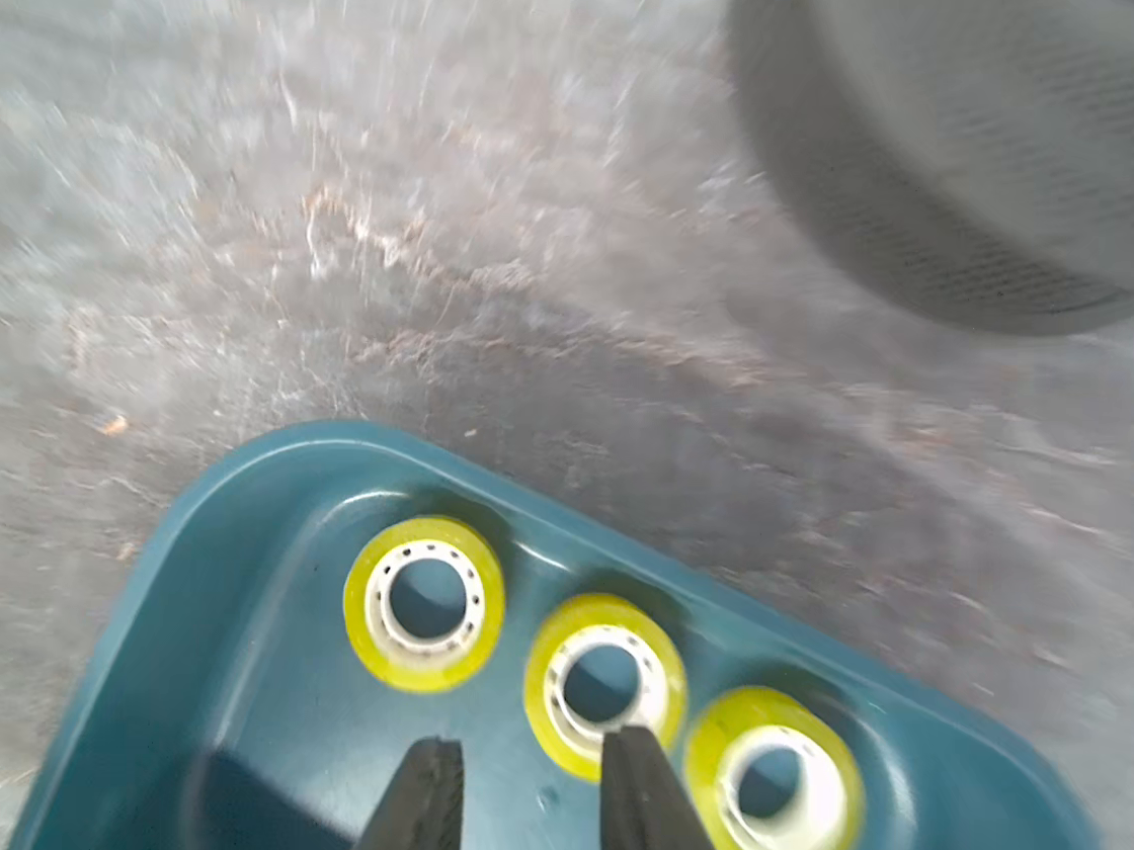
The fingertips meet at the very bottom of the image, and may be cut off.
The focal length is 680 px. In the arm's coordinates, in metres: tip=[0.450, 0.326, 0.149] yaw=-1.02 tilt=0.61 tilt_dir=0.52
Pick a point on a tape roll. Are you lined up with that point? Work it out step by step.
Tape roll: at (416, 664)
Going straight down, the gripper lands at: (529, 640)
Offset right in the image ≈ -0.035 m
Offset up in the image ≈ -0.007 m
Image right, in the arm's axes = (cos(yaw), sin(yaw)) = (cos(-1.02), sin(-1.02)) = (0.523, -0.852)
Image up, in the arm's axes = (-sin(yaw), cos(yaw)) = (0.852, 0.523)
Move = offset right × image right + offset up × image up = -0.035 × (0.523, -0.852) + (-0.007) × (0.852, 0.523) = (-0.024, 0.026) m
Goal = tip + move = (0.450, 0.326) + (-0.024, 0.026) = (0.426, 0.352) m
Distance to move = √((-0.024)² + 0.026²) = 0.035 m
Lined up (within 0.02 m)? 0.035 ≥ 0.02, so no
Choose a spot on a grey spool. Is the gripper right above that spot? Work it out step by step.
Grey spool: at (936, 263)
Going straight down, the gripper lands at: (529, 640)
Offset right in the image ≈ 0.139 m
Offset up in the image ≈ 0.115 m
Image right, in the arm's axes = (cos(yaw), sin(yaw)) = (cos(-1.02), sin(-1.02)) = (0.523, -0.852)
Image up, in the arm's axes = (-sin(yaw), cos(yaw)) = (0.852, 0.523)
Move = offset right × image right + offset up × image up = 0.139 × (0.523, -0.852) + 0.115 × (0.852, 0.523) = (0.171, -0.058) m
Goal = tip + move = (0.450, 0.326) + (0.171, -0.058) = (0.621, 0.268) m
Distance to move = √(0.171² + (-0.058)²) = 0.181 m
Lined up (within 0.02 m)? 0.181 ≥ 0.02, so no
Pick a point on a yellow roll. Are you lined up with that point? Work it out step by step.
Yellow roll: at (591, 621)
Going straight down, the gripper lands at: (529, 640)
Offset right in the image ≈ 0.018 m
Offset up in the image ≈ 0.005 m
Image right, in the arm's axes = (cos(yaw), sin(yaw)) = (cos(-1.02), sin(-1.02)) = (0.523, -0.852)
Image up, in the arm's axes = (-sin(yaw), cos(yaw)) = (0.852, 0.523)
Move = offset right × image right + offset up × image up = 0.018 × (0.523, -0.852) + 0.005 × (0.852, 0.523) = (0.014, -0.013) m
Goal = tip + move = (0.450, 0.326) + (0.014, -0.013) = (0.464, 0.313) m
Distance to move = √(0.014² + (-0.013)²) = 0.019 m
Lined up (within 0.02 m)? 0.019 < 0.02, so yes
